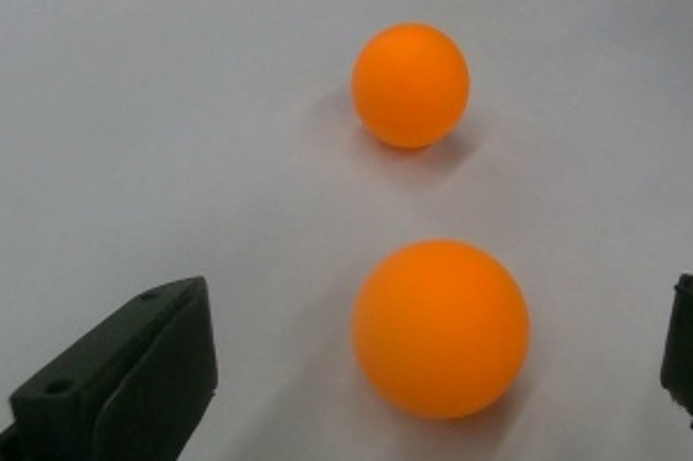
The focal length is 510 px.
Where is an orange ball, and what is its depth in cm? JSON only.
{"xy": [439, 313], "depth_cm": 10.0}
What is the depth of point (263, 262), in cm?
15.0
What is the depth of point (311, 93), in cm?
20.1
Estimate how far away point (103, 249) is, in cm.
14.9
